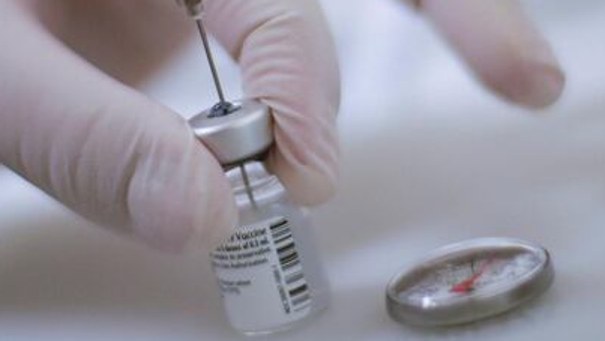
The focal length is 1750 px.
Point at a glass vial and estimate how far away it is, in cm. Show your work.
Position in the image: (269, 259)
Endpoints: (257, 161), (278, 331)
Size in the image = sqrt((278 - 257)^2 + (331 - 161)^2) = 171 px
Physical size ≈ 2.8 cm
Distance = focal length * physical size / size in the image = 1750 * 2.8 / 171 = 28.7 cm
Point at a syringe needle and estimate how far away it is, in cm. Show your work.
Position in the image: (212, 63)
Endpoints: (198, 20), (248, 187)
Size in the image = sqrt((248 - 198)^2 + (187 - 20)^2) = 174 px
Physical size ≈ 2.9 cm
Distance = focal length * physical size / size in the image = 1750 * 2.9 / 174 = 29.2 cm
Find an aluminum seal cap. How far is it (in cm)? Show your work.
Position in the image: (234, 129)
Endpoints: (192, 129), (270, 129)
Size in the image = 270 - 192 = 78 px
Physical size ≈ 1.2 cm
Distance = focal length * physical size / size in the image = 1750 * 1.2 / 78 = 26.9 cm
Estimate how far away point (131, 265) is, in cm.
31.8
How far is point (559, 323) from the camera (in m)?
0.27
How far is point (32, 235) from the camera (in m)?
0.34
